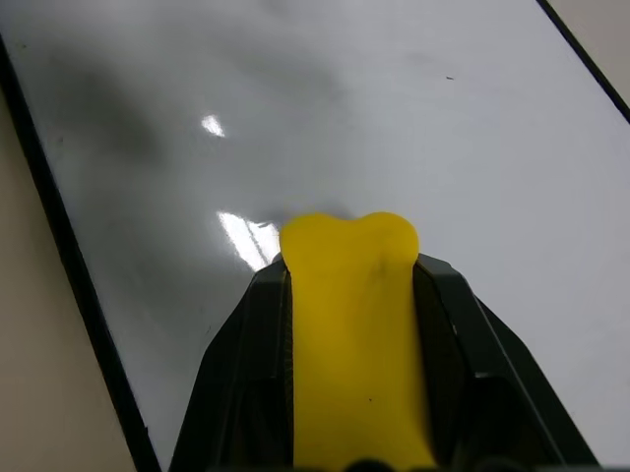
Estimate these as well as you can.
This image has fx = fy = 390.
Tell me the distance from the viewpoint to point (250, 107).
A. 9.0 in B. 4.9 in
B
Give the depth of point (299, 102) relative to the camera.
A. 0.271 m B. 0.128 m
B
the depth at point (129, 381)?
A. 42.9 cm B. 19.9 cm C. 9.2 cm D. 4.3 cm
C
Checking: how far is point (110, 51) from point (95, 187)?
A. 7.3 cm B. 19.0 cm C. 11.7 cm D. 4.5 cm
D
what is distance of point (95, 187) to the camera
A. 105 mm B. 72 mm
A
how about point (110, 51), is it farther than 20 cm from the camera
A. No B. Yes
A
